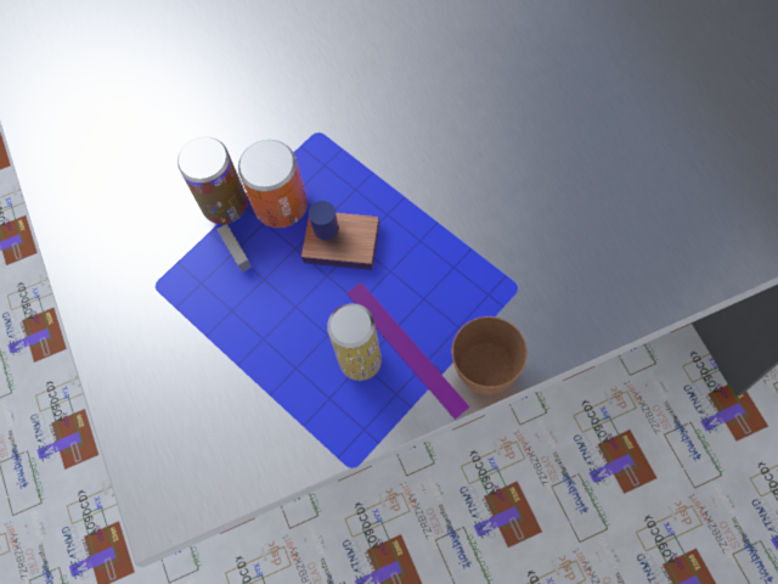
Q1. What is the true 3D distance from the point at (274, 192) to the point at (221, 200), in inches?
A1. 3.2

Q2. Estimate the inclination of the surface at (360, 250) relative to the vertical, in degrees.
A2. 90

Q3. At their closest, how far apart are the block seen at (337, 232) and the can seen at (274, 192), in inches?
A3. 0.4

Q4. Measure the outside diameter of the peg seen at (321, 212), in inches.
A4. 1.3

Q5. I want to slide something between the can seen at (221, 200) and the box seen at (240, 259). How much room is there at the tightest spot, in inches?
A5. 0.4

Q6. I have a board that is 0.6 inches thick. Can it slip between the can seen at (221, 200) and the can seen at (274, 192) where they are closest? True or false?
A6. false

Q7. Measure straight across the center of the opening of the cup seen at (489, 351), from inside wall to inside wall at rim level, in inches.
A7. 3.3

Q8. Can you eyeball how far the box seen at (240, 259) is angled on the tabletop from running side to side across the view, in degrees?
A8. 59

